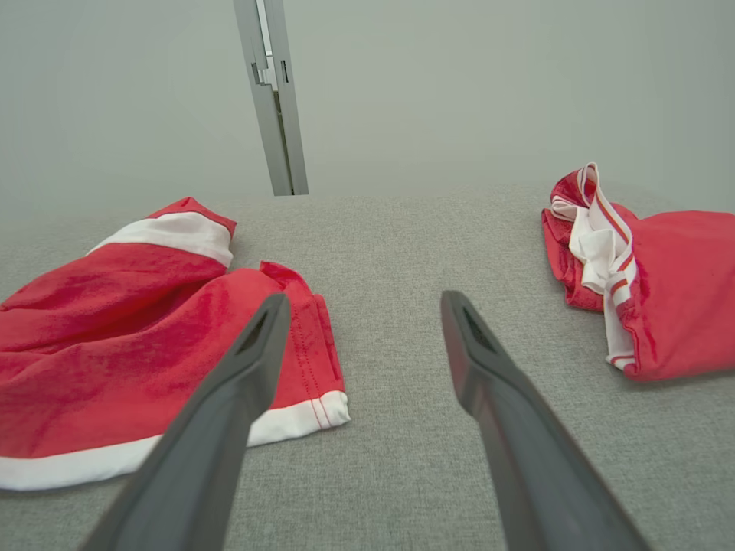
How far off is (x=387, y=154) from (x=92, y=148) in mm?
613

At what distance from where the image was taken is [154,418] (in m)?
0.202

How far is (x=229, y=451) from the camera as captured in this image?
67mm

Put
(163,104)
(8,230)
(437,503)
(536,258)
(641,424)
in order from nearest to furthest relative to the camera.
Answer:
1. (437,503)
2. (641,424)
3. (536,258)
4. (8,230)
5. (163,104)

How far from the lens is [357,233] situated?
0.369m

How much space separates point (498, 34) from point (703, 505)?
0.706m

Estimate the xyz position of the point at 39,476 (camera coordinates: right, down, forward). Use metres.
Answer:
(-0.168, 0.103, 0.181)

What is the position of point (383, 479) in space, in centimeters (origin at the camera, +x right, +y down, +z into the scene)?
(0.8, 10.0, 18.6)

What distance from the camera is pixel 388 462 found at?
191 mm

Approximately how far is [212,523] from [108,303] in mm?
214

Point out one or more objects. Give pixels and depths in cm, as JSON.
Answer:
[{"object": "garment", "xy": [90, 344], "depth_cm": 20.5}]

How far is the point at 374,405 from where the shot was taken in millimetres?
215

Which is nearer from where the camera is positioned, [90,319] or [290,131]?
[90,319]

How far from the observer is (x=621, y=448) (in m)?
0.194

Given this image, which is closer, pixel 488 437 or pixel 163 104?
pixel 488 437

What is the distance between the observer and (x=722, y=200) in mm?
813

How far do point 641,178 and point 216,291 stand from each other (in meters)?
0.878

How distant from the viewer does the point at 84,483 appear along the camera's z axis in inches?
7.32
